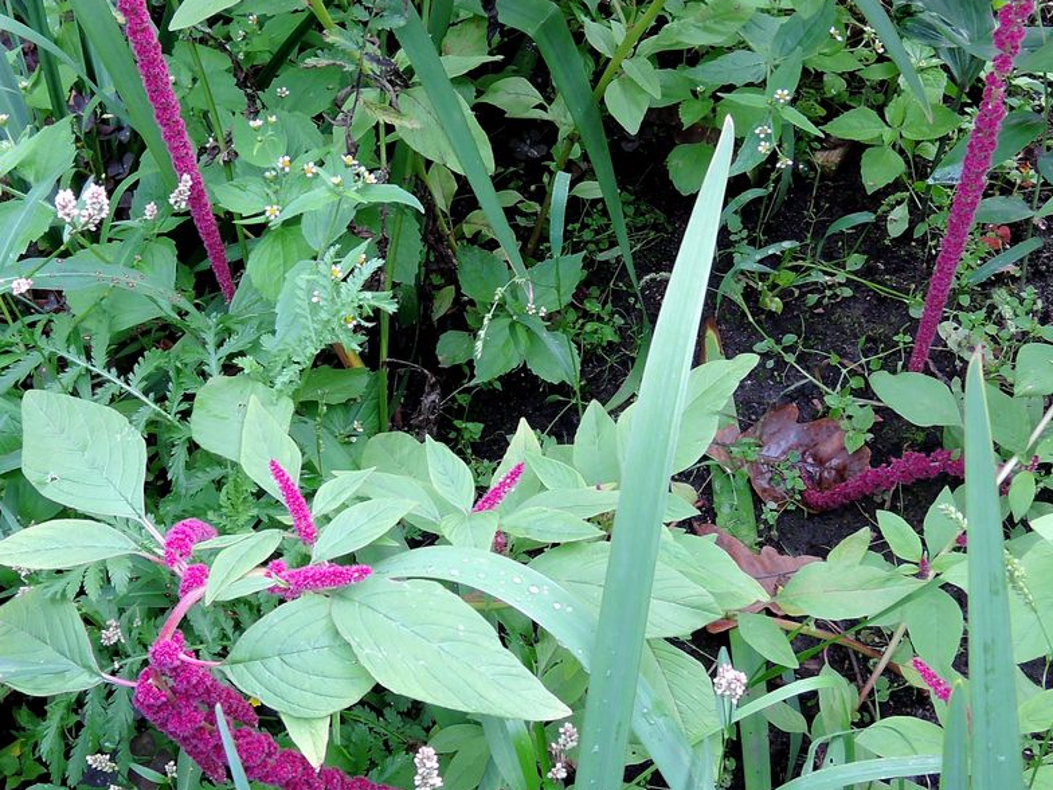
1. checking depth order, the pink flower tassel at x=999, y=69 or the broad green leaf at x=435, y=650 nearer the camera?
the broad green leaf
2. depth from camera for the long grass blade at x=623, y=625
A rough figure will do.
About 62 cm.
